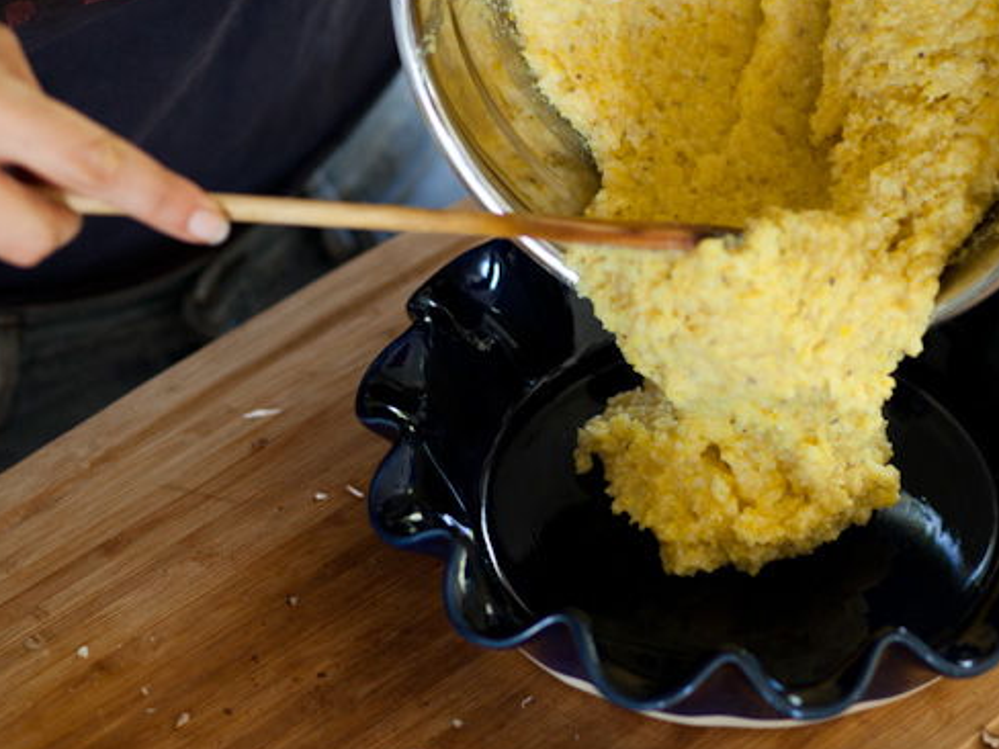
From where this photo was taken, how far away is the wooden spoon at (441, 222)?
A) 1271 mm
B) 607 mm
B
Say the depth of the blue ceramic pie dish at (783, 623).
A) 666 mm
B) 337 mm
A
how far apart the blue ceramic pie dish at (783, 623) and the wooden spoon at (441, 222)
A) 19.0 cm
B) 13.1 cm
A
